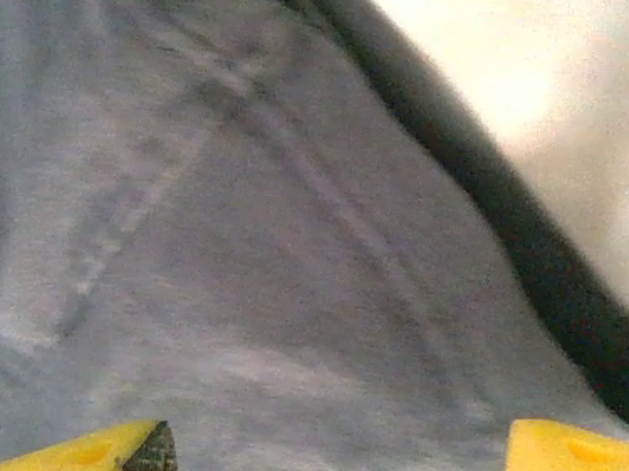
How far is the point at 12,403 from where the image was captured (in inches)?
10.49

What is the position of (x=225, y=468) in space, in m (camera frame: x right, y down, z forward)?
(-0.027, 0.071, 0.206)

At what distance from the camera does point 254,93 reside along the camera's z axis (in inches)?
5.39

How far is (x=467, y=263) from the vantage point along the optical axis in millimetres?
128

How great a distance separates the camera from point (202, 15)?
13.5 cm

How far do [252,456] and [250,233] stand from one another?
0.251 feet

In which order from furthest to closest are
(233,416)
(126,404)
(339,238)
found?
(126,404), (233,416), (339,238)

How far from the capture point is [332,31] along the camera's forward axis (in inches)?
4.73

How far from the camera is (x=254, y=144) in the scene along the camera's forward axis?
14.3 centimetres

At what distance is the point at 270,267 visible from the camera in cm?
15.7

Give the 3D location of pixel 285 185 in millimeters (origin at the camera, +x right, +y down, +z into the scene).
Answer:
(-6, -11, 144)

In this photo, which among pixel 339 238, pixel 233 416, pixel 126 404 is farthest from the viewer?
pixel 126 404

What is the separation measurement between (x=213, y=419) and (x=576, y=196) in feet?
0.424

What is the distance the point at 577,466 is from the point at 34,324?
7.81 inches

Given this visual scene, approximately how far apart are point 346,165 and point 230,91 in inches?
1.19

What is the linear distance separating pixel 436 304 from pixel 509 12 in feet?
0.195

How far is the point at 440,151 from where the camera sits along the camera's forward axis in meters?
0.122

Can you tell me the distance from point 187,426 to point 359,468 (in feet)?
0.207

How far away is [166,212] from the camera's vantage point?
0.551 ft

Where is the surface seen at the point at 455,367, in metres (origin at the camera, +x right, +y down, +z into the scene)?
(0.029, 0.028, 0.138)

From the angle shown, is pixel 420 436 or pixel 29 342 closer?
pixel 420 436

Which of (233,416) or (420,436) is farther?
(233,416)
